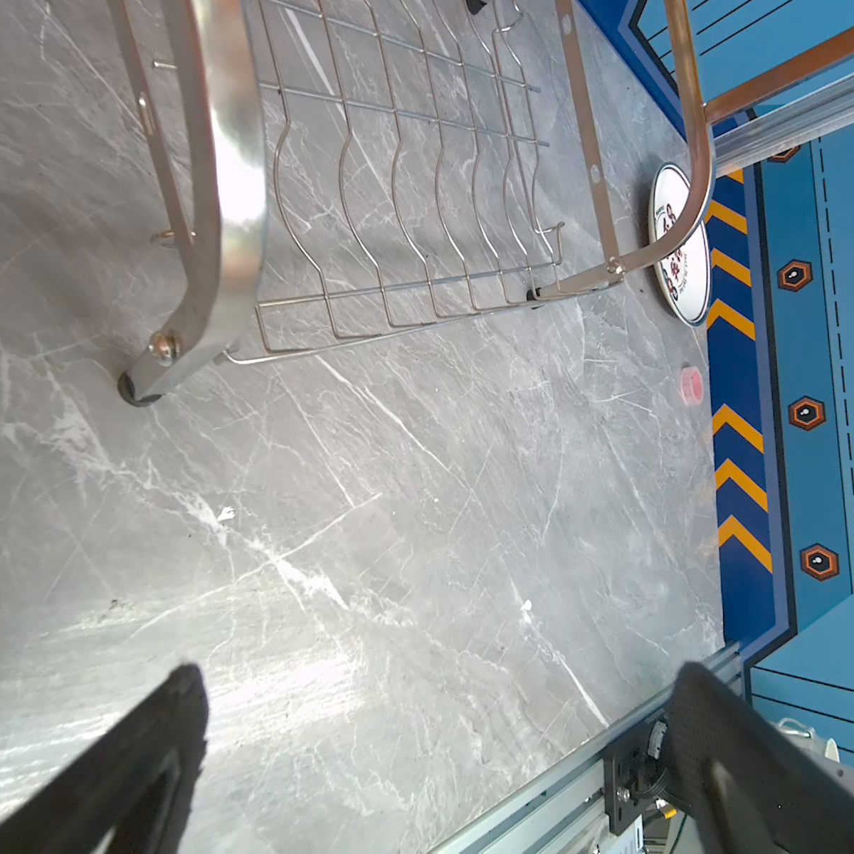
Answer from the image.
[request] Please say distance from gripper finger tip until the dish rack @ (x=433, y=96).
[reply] The dish rack @ (x=433, y=96) is 37.2 centimeters away.
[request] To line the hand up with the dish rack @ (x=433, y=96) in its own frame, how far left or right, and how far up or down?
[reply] You'd move 0.1 centimeters left and 12.8 centimeters up.
